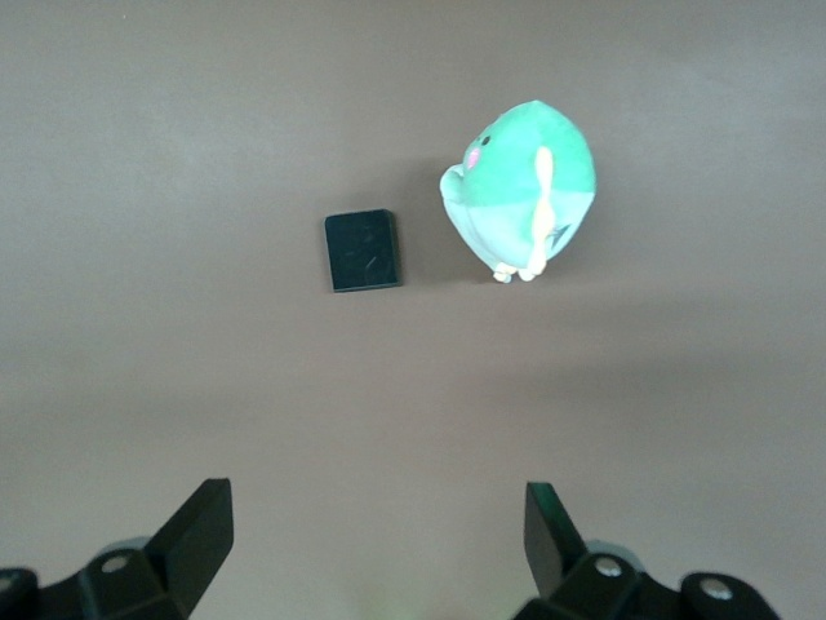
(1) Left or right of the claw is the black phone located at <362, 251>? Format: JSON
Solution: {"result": "left"}
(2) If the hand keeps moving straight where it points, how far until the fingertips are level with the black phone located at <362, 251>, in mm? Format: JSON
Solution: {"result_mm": 391}
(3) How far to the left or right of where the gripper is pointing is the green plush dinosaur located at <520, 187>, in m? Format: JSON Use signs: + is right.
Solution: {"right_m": 0.090}
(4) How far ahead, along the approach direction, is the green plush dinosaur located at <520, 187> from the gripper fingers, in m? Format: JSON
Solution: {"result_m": 0.218}
